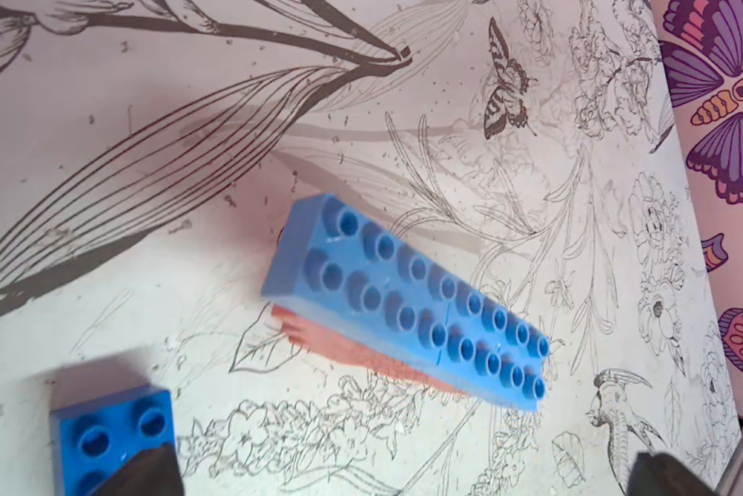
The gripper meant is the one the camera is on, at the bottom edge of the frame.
**What lateral offset separates the blue brick seen at (351, 278) from the gripper's fingertips?**
1.8 cm to the left

**Report the distance the blue brick seen at (351, 278) lies ahead of the fingertips along the gripper's heading.**
6.4 cm

